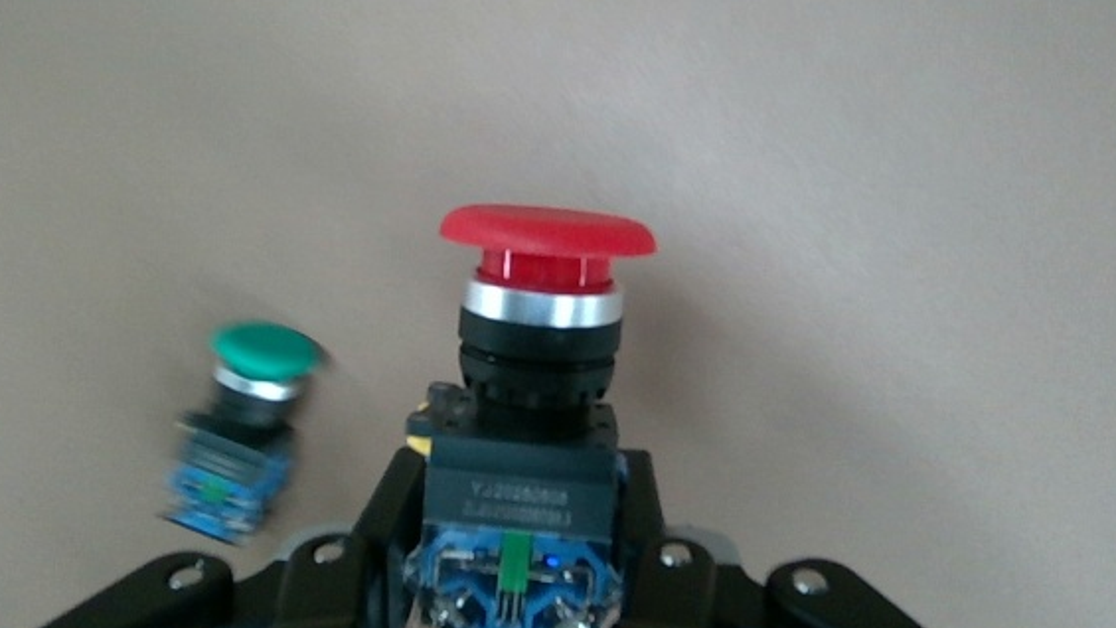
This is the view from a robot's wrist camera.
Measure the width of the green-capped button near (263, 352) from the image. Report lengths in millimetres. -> Edge to edge, the green-capped button near (263, 352) spans 38 mm.
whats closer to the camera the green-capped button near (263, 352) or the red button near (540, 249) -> From the camera's viewpoint, the closer of the green-capped button near (263, 352) and the red button near (540, 249) is the red button.
